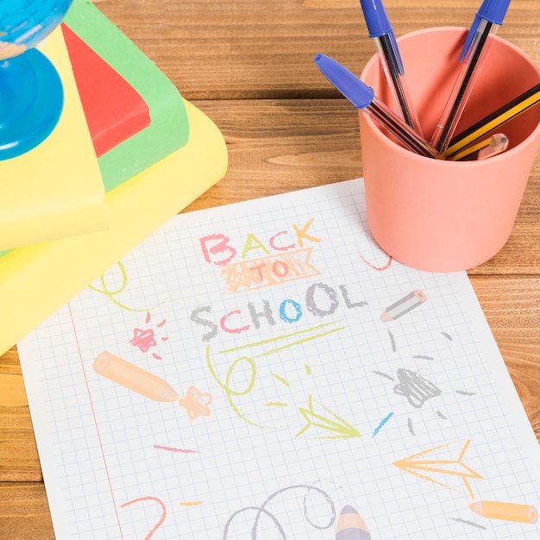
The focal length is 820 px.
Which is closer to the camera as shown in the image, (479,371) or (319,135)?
(479,371)

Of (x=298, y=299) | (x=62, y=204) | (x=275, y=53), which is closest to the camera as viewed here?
(x=62, y=204)

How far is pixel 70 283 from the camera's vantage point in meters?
0.54

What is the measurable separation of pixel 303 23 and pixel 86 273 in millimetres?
277

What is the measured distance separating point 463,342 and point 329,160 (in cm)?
17

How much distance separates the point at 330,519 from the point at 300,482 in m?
0.03

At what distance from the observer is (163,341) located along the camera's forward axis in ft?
1.75

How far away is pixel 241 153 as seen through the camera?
0.61 meters

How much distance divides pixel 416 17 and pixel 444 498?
1.26 ft

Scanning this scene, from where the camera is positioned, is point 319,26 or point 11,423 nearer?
point 11,423

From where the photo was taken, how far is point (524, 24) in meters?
0.65

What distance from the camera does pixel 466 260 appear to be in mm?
537

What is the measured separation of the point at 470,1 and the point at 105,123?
34cm

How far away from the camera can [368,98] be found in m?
0.45

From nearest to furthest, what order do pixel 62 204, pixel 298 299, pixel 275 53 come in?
pixel 62 204 → pixel 298 299 → pixel 275 53

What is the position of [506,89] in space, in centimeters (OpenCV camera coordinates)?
(15, -11, 51)

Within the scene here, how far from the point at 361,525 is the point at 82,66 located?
0.33 meters

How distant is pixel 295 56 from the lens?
645mm

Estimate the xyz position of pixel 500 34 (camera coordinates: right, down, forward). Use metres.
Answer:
(0.18, -0.19, 0.65)

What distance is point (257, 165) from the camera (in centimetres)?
60

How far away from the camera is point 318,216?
0.58 metres

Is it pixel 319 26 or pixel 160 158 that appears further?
pixel 319 26

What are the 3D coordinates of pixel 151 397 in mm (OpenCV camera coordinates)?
(-75, 80, 513)
